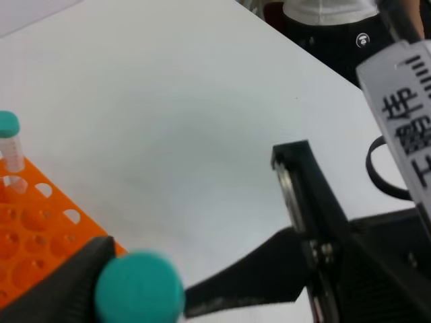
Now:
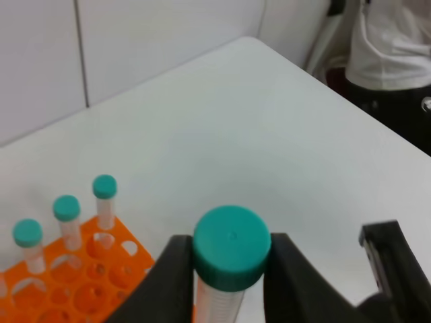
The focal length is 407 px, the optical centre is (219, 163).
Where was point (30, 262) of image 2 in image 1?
out of view
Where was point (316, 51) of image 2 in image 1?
out of view
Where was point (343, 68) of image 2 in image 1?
[282, 3]
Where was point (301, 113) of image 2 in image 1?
[234, 47]
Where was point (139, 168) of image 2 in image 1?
[57, 108]
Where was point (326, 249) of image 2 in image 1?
[257, 183]
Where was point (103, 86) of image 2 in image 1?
[11, 17]
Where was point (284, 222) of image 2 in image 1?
[216, 158]
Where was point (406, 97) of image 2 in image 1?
[342, 33]
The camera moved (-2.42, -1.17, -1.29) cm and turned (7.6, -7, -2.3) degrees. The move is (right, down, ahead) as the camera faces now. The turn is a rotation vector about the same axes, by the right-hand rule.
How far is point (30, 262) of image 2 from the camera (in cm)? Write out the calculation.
Match in image 1: out of view, so can't triangulate
Depth ≈ 32.5 cm
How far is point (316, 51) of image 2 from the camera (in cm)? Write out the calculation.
Match in image 1: out of view, so can't triangulate
Depth ≈ 119.3 cm
